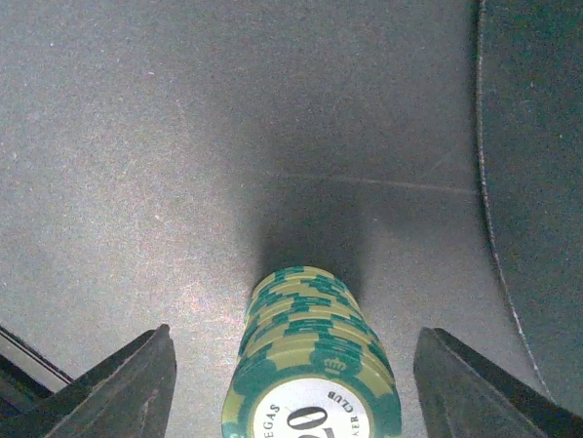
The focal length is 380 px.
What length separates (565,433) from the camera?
0.051 m

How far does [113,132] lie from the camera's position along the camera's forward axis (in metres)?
0.122

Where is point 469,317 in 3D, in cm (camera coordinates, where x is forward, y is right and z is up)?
(13.6, 6.3, -3.5)

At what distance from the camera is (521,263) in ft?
0.424

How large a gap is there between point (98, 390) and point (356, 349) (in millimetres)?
51

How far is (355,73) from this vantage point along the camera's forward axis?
11.7 centimetres

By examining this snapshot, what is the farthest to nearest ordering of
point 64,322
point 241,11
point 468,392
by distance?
1. point 64,322
2. point 241,11
3. point 468,392

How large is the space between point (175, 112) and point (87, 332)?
0.088 m

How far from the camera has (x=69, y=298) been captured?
0.452 feet

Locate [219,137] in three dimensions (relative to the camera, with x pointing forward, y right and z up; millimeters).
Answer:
(122, -23, 26)

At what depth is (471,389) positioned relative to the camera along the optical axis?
0.067 meters

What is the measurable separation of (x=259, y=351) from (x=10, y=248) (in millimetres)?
107

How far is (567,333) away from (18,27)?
0.209 meters

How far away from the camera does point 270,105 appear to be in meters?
0.119

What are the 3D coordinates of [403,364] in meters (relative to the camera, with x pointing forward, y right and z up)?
(0.142, 0.041, -0.054)

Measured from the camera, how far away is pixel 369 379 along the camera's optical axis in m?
0.079

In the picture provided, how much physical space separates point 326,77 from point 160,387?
96 mm

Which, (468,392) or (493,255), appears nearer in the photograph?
(468,392)

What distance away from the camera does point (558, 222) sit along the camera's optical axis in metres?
0.126

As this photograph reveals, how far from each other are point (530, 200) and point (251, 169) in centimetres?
9.1

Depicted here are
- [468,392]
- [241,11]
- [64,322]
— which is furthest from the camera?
[64,322]
